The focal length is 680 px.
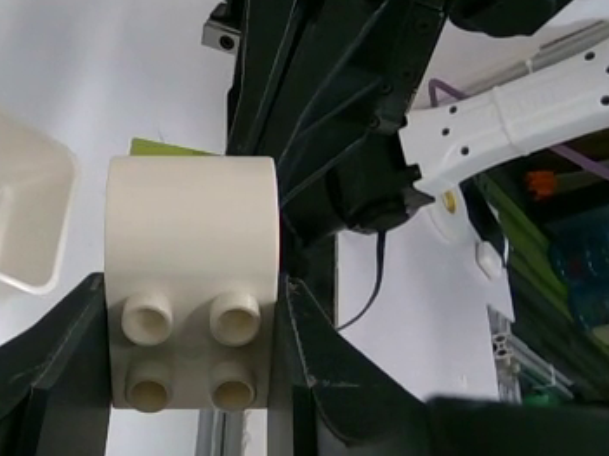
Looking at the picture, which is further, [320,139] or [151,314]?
[320,139]

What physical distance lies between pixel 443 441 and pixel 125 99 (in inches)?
21.25

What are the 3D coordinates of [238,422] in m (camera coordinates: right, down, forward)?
(-0.052, 0.150, 0.527)

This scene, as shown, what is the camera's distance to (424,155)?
1.871 feet

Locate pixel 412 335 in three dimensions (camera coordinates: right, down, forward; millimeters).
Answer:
(121, 124, 812)

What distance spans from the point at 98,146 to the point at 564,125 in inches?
13.50

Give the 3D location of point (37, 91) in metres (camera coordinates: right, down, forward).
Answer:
(-0.192, -0.099, 0.469)

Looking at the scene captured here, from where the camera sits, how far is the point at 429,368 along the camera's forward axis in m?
0.822

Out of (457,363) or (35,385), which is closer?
(35,385)

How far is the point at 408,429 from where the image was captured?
42 millimetres

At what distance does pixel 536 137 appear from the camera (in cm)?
53.4

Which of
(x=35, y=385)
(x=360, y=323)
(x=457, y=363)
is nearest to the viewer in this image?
(x=35, y=385)

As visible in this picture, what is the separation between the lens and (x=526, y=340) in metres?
1.092

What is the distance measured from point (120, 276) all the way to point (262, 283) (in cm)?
2.6

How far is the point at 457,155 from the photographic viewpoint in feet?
1.834

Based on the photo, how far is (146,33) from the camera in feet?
1.945

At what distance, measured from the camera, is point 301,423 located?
0.238 feet

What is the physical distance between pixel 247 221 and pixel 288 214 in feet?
1.712

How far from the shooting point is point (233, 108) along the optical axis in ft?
0.763

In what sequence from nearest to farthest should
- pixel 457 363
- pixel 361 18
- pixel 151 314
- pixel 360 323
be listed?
pixel 151 314 → pixel 361 18 → pixel 360 323 → pixel 457 363

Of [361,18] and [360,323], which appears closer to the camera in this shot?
[361,18]

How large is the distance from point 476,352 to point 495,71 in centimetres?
36.9
